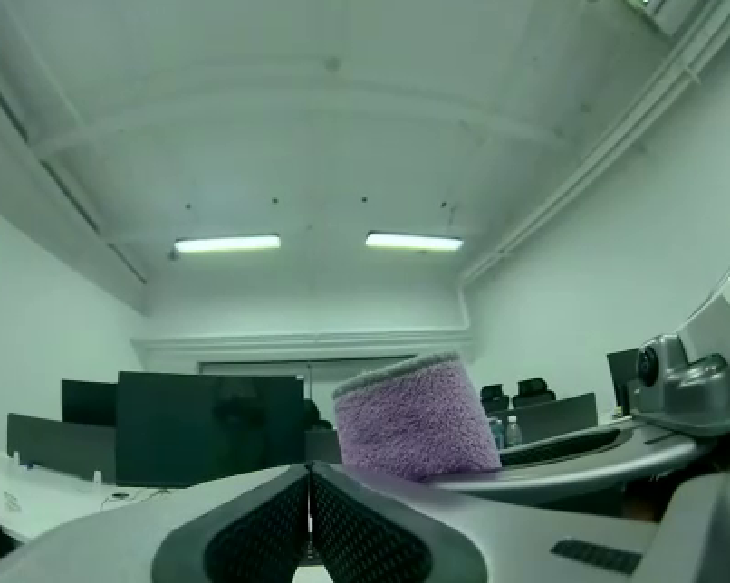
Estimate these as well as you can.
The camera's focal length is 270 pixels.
At what distance from the camera does the cloth appear? Answer in feet. Answer in JSON.
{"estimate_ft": 0.4}

